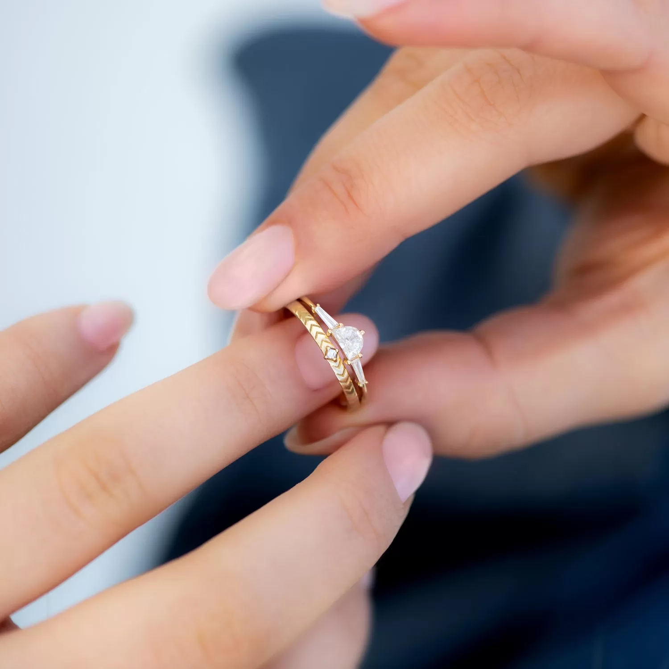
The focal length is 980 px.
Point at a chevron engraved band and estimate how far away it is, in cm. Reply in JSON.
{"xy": [328, 352], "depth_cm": 14.4}
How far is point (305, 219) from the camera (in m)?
0.150
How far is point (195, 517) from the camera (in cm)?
17.9
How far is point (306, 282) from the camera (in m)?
0.149
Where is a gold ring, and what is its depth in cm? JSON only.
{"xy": [333, 350], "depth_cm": 14.5}
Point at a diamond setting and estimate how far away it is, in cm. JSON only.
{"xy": [344, 343], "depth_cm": 14.6}
